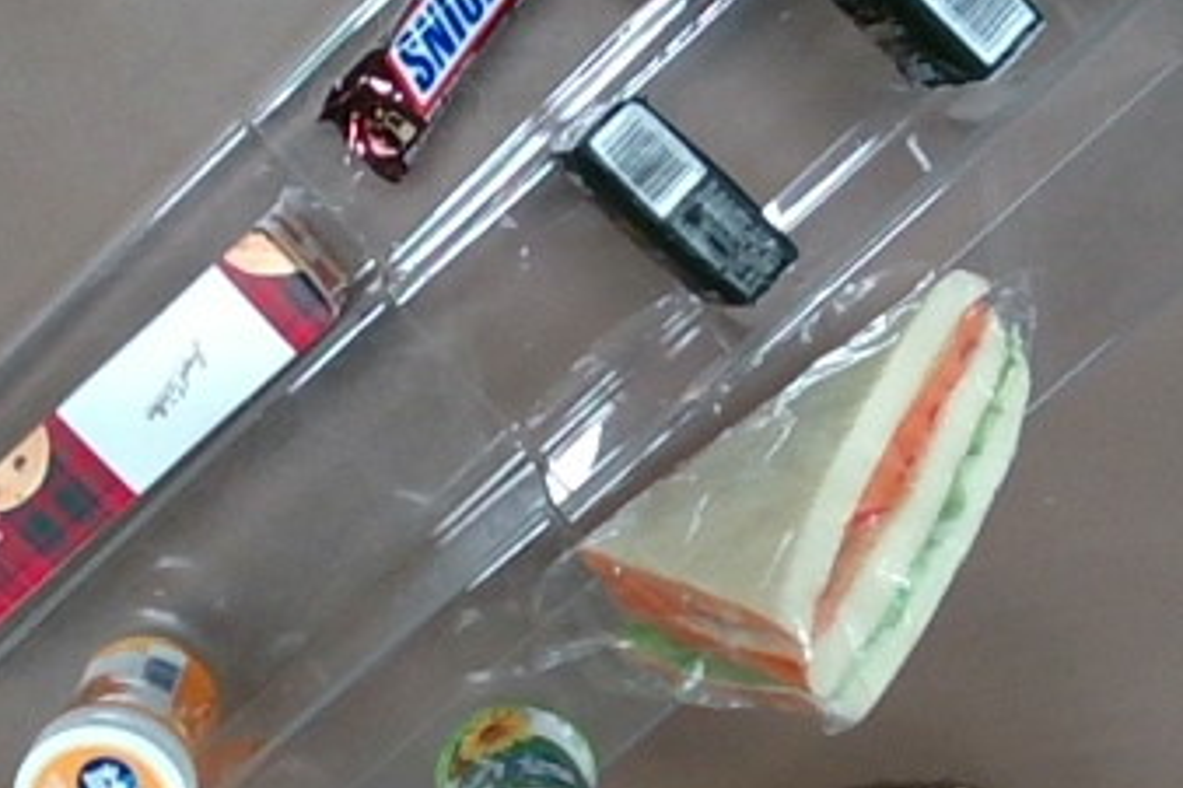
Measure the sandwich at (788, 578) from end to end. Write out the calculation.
True size ≈ 12.8 cm
Endpoints: (661, 671), (1023, 407)
Size in the image = √((1023 - 661)² + (671 - 407)²) = 448 px
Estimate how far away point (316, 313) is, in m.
0.442
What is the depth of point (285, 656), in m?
0.582
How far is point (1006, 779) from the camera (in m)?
0.604
